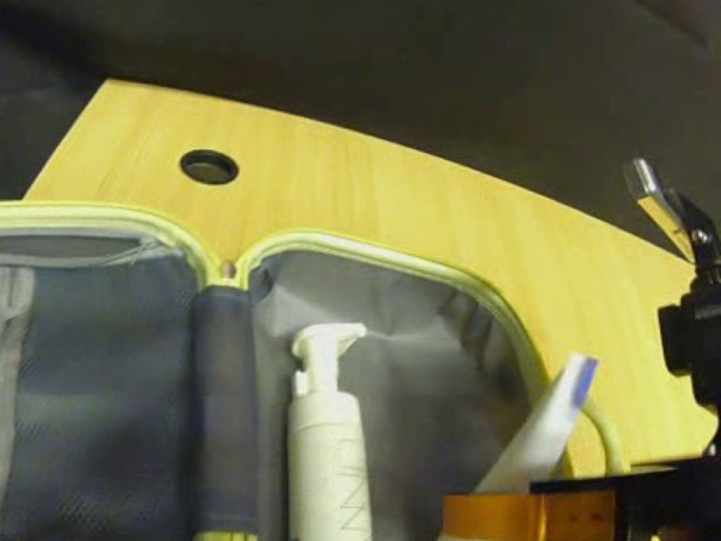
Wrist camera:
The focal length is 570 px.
Comparing how far the white pump bottle near (x=330, y=465) and the spot at pixel (x=183, y=155) are from the camera, the farther is the spot at pixel (x=183, y=155).
The range from the camera to the spot at pixel (x=589, y=352) is 56 centimeters.
The spot at pixel (x=433, y=273) is at a depth of 42 centimeters.
Measured from the camera, the spot at pixel (x=438, y=40) is 51 centimeters away.
